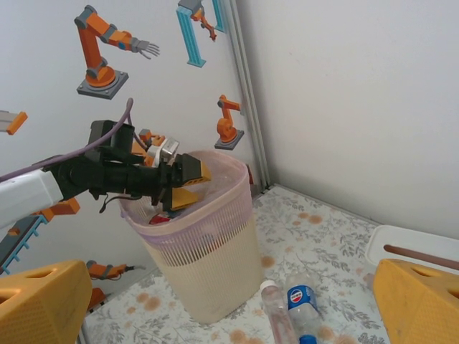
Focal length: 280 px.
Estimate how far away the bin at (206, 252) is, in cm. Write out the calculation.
Physical span ≈ 21.5 cm
Edge pixels: (159, 267), (251, 204)
Span in pixels = √((251 − 159)² + (267 − 204)²) = 112 px
Distance from the camera = focal length × physical span / span in pixels = 280 × 21.5 / 112 = 53.8 cm
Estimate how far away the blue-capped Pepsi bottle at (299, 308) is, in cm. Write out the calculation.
Physical span ≈ 5.5 cm
Edge pixels: (288, 311), (316, 306)
Span in pixels = √((316 − 288)² + (311 − 306)²) = 28 px
Distance from the camera = focal length × physical span / span in pixels = 280 × 5.5 / 28 = 55.0 cm
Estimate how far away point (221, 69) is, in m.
0.857
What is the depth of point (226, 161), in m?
0.631
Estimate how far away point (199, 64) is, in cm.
81.3
